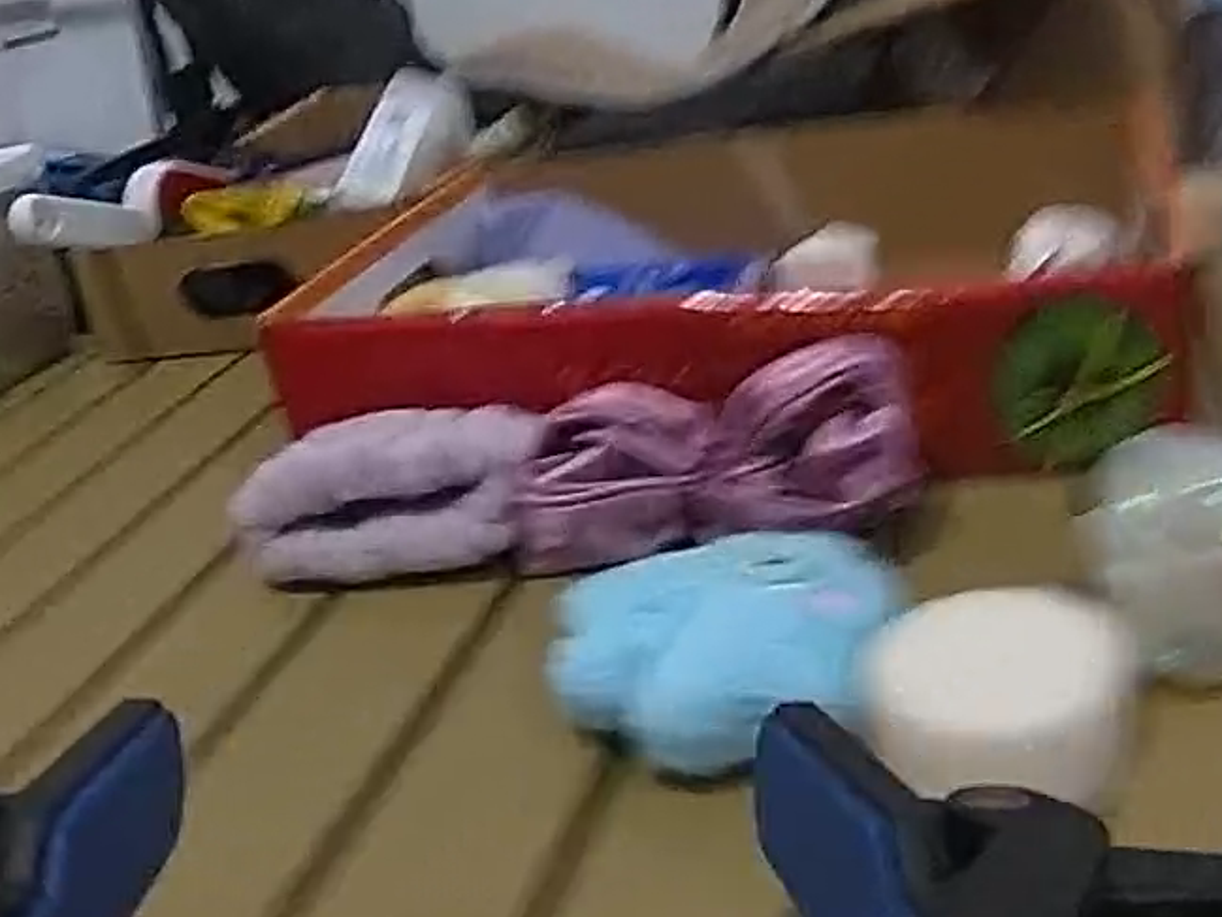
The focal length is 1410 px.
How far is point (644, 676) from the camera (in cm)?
32.3
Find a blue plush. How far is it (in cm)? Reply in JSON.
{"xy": [723, 643], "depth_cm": 31.9}
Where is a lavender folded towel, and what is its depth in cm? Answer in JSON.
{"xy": [385, 520], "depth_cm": 43.8}
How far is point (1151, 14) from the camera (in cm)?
69.7
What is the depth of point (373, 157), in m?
0.676
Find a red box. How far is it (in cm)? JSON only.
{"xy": [733, 360], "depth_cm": 43.2}
